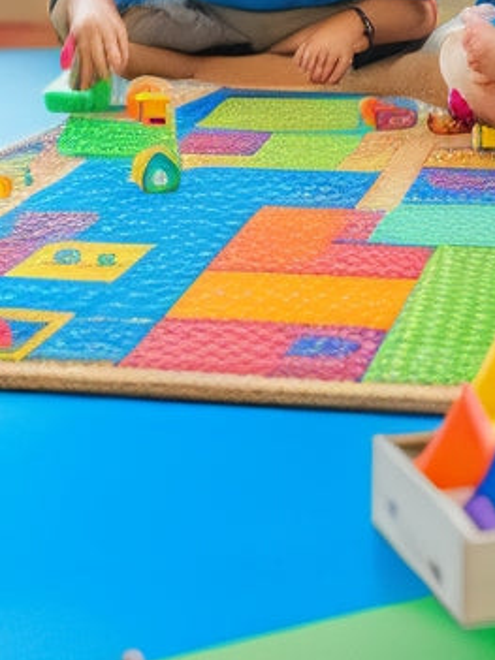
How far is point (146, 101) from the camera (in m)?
2.51
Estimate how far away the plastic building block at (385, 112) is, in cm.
261.9
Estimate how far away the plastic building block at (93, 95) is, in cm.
271.9
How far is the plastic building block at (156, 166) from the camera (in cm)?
225.2
